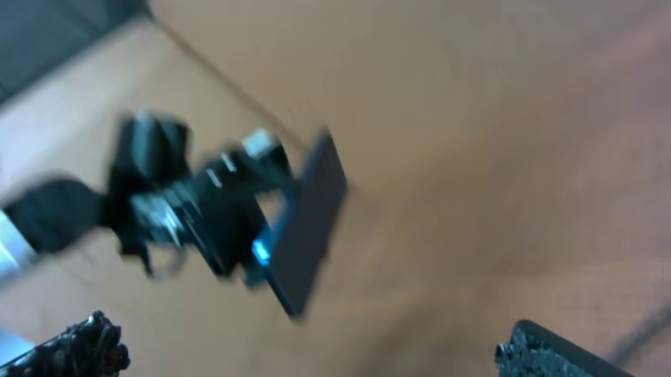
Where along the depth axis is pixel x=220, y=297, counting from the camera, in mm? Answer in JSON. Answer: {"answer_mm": 968}
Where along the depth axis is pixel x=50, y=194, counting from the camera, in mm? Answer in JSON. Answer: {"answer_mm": 336}
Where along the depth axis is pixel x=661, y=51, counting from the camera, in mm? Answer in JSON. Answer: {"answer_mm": 446}
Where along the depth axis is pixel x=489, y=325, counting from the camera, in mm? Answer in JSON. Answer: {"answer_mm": 381}
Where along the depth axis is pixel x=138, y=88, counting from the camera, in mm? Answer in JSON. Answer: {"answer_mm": 1038}
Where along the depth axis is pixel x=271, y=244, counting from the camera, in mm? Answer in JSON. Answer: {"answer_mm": 264}
